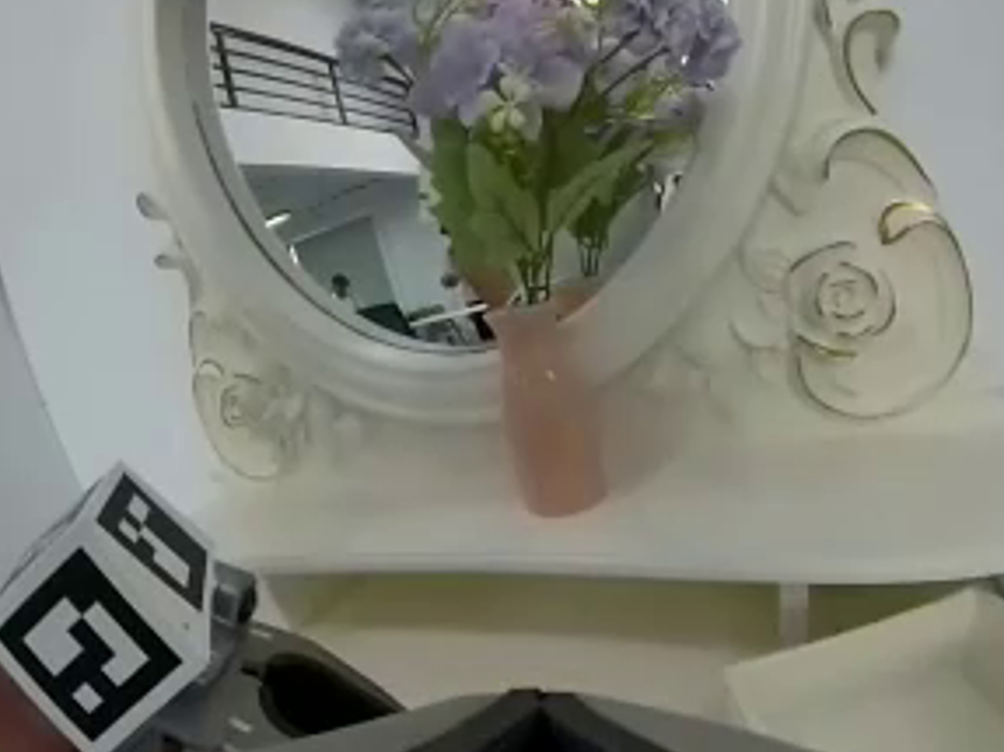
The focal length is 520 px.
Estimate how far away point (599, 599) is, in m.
0.378
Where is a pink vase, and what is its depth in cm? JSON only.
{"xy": [547, 396], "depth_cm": 30.9}
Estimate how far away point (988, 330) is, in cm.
25.9
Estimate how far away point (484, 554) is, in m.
0.309
